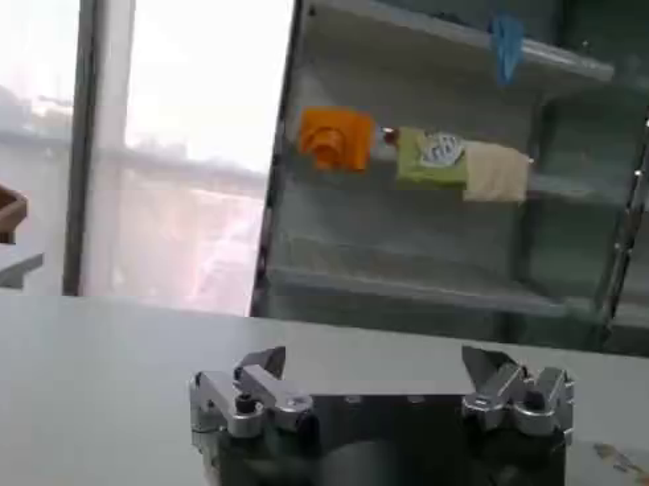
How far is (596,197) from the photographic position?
122.6cm

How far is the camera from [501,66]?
1.141 metres

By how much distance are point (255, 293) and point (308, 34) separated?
0.854 m

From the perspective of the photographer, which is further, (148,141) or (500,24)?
(148,141)

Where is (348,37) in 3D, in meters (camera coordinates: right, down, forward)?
(0.074, -0.622, 1.323)

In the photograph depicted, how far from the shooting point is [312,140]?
1.099 meters

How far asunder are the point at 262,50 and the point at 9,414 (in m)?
1.482

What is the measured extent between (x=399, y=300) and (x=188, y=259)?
82.0 cm

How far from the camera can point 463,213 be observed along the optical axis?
61.80 inches

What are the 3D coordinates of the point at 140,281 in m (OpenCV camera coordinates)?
(-0.704, 0.151, 1.718)

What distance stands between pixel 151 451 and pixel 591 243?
1.295m

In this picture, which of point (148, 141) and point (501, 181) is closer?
point (501, 181)

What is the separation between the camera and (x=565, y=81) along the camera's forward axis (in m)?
1.311

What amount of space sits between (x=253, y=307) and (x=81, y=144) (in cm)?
103.9

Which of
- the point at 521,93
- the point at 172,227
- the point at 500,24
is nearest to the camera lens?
the point at 500,24

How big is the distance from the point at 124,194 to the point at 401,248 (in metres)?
1.043

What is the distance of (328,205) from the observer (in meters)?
1.517

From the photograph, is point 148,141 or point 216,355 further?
point 148,141

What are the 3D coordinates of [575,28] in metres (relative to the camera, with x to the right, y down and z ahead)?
(0.871, -0.744, 1.459)

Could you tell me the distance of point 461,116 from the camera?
153.3 cm

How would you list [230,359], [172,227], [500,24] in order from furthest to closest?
1. [172,227]
2. [500,24]
3. [230,359]

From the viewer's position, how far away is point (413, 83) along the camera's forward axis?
4.906ft

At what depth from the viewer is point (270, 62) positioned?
1587 mm
